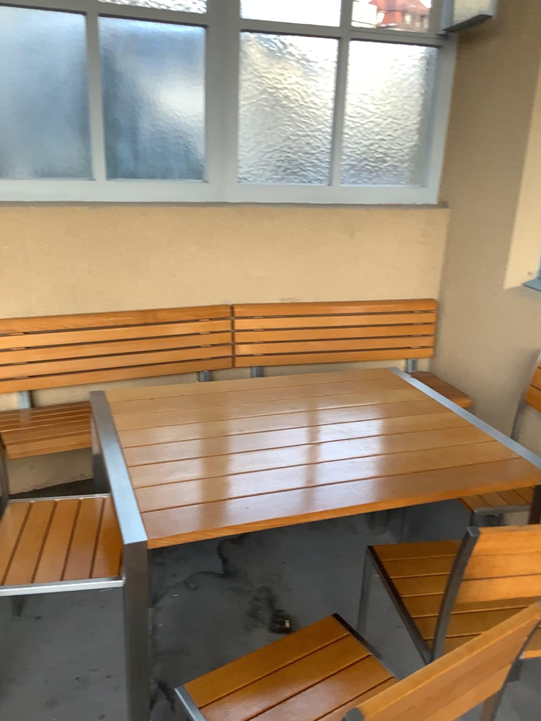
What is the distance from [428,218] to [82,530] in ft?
7.40

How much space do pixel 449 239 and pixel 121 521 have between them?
235 centimetres

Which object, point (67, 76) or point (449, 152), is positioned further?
point (449, 152)

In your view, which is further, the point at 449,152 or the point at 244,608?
the point at 449,152

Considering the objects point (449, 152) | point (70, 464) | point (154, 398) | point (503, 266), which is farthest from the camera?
point (449, 152)

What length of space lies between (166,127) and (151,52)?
31 cm

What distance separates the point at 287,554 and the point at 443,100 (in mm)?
2313

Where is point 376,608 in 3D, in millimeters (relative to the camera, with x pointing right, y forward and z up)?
(375, 2239, -873)

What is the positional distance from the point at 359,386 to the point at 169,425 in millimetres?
731

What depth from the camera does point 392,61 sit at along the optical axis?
10.6 feet

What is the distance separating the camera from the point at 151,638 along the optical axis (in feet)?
6.81

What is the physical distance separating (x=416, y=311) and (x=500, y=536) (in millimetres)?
2071

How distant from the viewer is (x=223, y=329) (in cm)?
302

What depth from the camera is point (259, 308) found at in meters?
3.07

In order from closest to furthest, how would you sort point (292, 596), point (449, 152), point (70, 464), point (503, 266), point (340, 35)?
point (292, 596) < point (70, 464) < point (503, 266) < point (340, 35) < point (449, 152)

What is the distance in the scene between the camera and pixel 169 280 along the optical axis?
2934 mm

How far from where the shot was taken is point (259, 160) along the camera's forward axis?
3.07m

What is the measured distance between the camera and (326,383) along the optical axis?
231 cm

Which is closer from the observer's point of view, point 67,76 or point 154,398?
point 154,398

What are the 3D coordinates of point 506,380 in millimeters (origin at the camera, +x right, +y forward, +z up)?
(1011, 2727, -85)

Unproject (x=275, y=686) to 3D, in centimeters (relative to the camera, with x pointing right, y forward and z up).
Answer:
(1, 136, -70)

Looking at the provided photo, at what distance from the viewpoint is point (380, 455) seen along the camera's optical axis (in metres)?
1.81

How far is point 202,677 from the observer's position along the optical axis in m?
1.40
